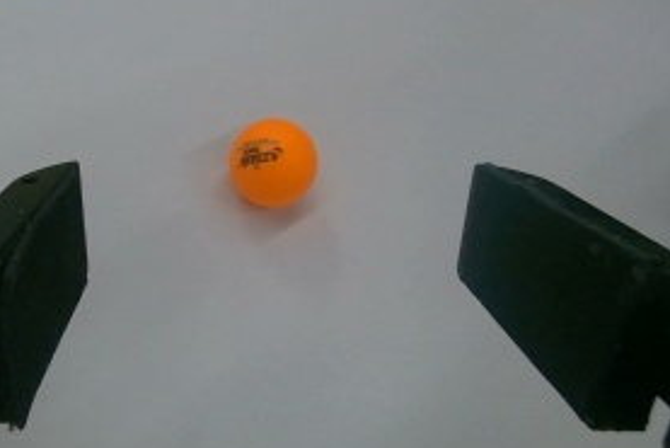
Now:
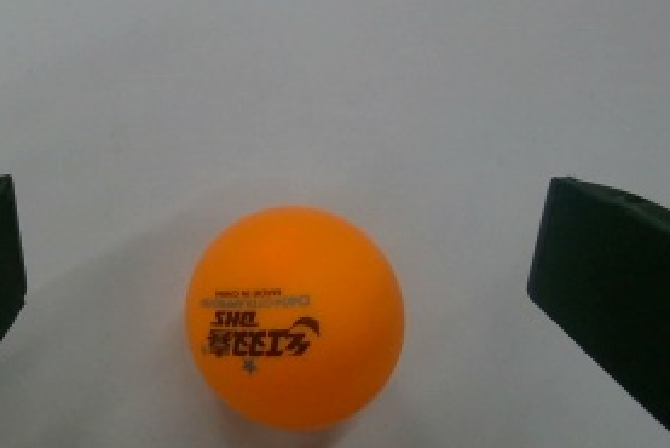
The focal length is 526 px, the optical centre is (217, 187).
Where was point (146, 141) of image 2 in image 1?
[202, 103]
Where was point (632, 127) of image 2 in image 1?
[452, 106]
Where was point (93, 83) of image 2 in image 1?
[174, 75]
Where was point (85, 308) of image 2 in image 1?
[179, 170]
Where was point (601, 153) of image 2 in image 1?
[433, 117]
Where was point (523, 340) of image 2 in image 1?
[381, 193]
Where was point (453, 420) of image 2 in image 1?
[345, 220]
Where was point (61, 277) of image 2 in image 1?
[167, 158]
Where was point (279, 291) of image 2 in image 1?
[267, 139]
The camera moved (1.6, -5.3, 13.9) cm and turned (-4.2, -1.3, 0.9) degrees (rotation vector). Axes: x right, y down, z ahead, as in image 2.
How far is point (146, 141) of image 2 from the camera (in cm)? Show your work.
In image 1: (202, 103)
Lens distortion: small
Without the rotation = (202, 103) rotated by (4.2, 1.3, -0.9) degrees = (212, 63)
Parallax in y = 63 − 141 = -78 px
Pixels from centre = 63 − 187 = -124 px
Depth = (focal length × move down − pixels from centre × move ahead) / parallax = (526 × (-5.3) − (-124) × 13.9) / (-78) = (-2787.8 − (-1723.6)) / (-78) = -1064.2 / (-78) = 13.6 cm
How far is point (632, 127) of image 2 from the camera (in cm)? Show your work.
In image 1: (452, 106)
Lens distortion: small
Without the rotation = (452, 106) rotated by (4.2, 1.3, -0.9) degrees = (468, 61)
Parallax in x = 468 − 632 = -164 px
Pixels from centre = 468 − 217 = 251 px
Depth = (focal length × move right − pixels from centre × move ahead) / parallax = (526 × 1.6 − 251 × 13.9) / (-164) = (841.6 − 3488.9) / (-164) = -2647.3 / (-164) = 16.1 cm
